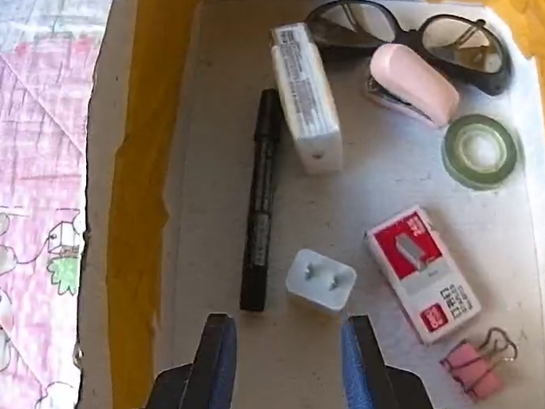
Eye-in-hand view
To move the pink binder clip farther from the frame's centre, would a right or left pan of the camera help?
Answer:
left
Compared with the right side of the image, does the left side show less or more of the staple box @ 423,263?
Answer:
less
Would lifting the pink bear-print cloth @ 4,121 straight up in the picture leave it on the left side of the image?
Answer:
yes
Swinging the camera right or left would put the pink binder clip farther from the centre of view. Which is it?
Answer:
left
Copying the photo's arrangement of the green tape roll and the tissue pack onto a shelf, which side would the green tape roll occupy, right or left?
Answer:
right
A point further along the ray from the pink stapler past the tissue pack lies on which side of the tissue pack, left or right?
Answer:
left
